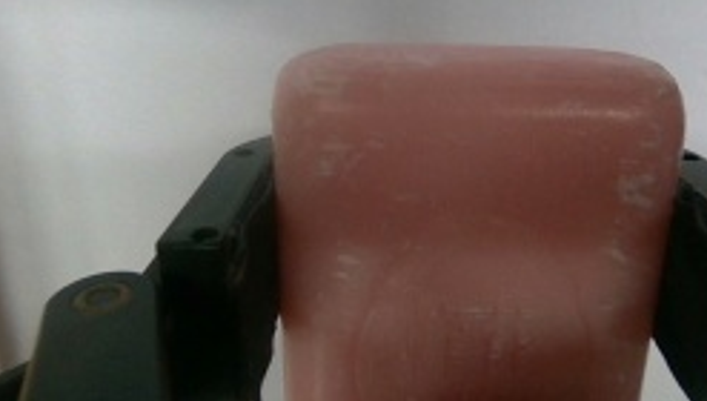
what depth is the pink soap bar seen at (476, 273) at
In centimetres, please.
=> About 6.8 cm.
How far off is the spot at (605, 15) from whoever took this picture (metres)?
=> About 0.152 m.
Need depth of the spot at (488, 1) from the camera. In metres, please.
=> About 0.151 m.
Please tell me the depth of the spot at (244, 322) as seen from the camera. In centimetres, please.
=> About 7.1 cm.
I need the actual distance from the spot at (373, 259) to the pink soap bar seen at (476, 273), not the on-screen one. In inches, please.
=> About 0.4 in.
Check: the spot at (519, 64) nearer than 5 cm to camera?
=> No.
